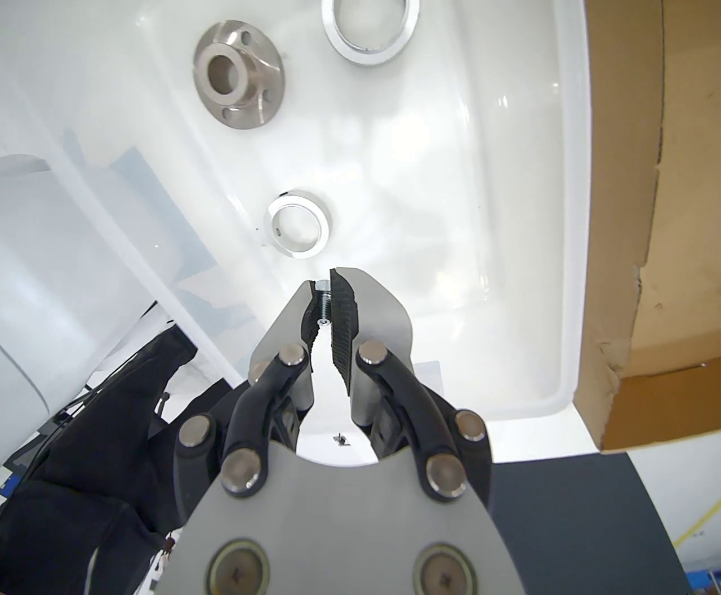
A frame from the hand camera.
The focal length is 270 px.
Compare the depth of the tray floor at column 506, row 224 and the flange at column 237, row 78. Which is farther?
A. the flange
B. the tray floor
B.
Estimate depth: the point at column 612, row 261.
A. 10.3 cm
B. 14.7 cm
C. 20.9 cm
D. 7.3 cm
B.
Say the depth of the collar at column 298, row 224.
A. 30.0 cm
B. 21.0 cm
B.
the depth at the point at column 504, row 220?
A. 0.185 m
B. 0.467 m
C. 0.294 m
A.
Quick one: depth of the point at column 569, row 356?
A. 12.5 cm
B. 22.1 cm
A.
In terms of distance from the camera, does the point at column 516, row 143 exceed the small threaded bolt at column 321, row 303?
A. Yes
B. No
A.
